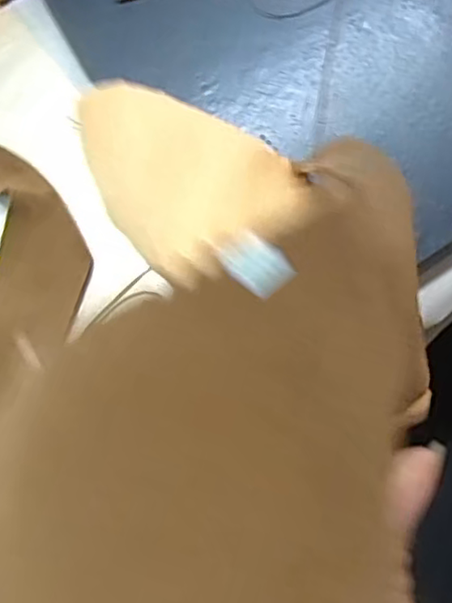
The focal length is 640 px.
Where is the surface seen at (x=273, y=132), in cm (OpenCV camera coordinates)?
(2.9, -10.4, 37.9)

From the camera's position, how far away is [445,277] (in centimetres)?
37.1

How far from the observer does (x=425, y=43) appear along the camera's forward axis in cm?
37.7

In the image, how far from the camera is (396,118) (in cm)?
36.9

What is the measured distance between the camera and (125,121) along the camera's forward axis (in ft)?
0.674

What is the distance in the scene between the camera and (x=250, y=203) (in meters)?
0.201

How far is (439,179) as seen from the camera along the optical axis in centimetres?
36.0

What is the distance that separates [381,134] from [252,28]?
0.112m

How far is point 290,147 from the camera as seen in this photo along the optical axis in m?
0.376

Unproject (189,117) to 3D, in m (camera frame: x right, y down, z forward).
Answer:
(-0.012, -0.062, 0.208)

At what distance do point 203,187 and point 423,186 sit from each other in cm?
20.4

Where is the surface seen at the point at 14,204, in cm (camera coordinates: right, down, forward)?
(-12.4, -6.0, 38.9)

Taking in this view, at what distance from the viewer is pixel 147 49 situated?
0.398m

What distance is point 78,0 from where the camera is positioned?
0.419 metres

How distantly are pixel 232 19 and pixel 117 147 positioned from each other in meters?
0.237

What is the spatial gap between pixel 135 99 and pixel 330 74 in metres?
0.214

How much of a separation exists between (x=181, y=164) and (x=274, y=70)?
21.3 cm

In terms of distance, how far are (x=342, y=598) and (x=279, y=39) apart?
339mm
